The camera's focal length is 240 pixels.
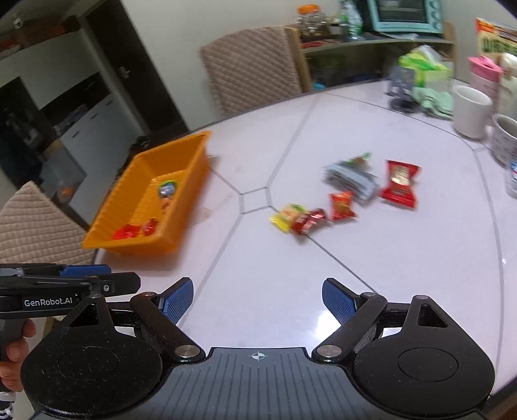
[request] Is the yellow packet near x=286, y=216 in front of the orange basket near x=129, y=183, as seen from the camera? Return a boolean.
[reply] true
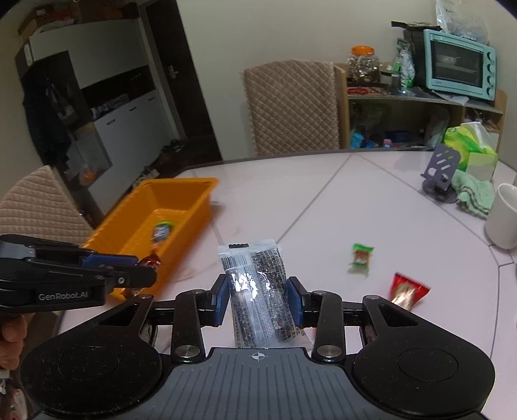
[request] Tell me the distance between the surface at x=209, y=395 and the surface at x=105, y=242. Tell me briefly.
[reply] Approximately 48cm.
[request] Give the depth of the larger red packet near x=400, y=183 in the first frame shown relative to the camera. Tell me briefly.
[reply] The depth is 28cm.
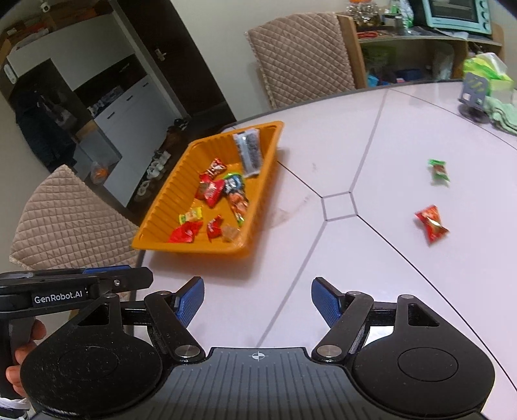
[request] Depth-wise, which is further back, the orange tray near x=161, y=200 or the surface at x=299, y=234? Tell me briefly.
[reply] The orange tray near x=161, y=200, by depth.
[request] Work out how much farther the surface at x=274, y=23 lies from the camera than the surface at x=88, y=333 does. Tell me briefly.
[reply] Around 76cm, I think.
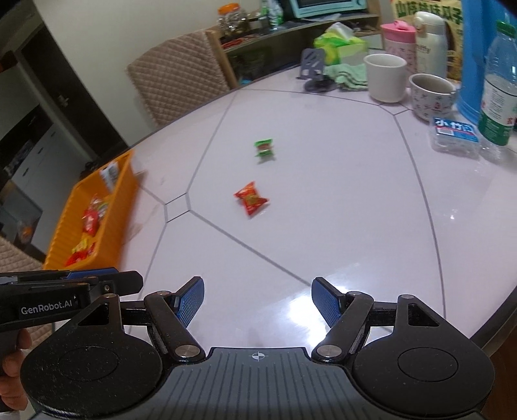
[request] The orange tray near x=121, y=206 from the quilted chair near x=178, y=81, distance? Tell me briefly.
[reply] About 93cm apart.
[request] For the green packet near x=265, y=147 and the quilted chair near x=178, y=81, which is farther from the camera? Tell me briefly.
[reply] Looks like the quilted chair.
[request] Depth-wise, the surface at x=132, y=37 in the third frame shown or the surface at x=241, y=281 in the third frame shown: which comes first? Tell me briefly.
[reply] The surface at x=241, y=281 in the third frame shown is nearer.
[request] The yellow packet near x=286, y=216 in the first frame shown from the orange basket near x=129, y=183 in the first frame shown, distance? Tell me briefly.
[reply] Roughly 37cm.
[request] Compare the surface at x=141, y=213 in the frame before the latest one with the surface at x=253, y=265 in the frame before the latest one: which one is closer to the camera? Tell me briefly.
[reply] The surface at x=253, y=265 in the frame before the latest one is in front.
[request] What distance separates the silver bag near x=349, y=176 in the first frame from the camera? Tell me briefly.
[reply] Roughly 32cm from the viewpoint.
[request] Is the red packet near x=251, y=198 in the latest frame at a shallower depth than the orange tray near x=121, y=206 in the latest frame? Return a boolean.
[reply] true
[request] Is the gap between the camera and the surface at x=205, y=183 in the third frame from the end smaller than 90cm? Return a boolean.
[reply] true
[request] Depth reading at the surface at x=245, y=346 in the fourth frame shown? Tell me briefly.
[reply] Estimated at 23cm.
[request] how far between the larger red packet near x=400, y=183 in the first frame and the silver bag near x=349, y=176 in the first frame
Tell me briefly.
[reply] About 8cm, straight-line.
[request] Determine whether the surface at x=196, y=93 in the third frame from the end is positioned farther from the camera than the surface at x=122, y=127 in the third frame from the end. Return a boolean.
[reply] true
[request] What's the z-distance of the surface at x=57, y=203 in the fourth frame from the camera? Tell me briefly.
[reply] Its depth is about 186cm.
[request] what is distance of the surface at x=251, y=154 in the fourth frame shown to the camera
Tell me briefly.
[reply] The depth is 41cm.
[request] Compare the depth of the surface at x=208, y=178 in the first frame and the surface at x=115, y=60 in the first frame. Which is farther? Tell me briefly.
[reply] It would be the surface at x=115, y=60 in the first frame.
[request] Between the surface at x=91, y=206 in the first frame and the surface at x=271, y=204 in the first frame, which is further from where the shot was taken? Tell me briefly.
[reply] The surface at x=91, y=206 in the first frame, it's more distant.
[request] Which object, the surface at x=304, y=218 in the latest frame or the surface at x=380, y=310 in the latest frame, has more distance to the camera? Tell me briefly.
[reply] The surface at x=304, y=218 in the latest frame is further.
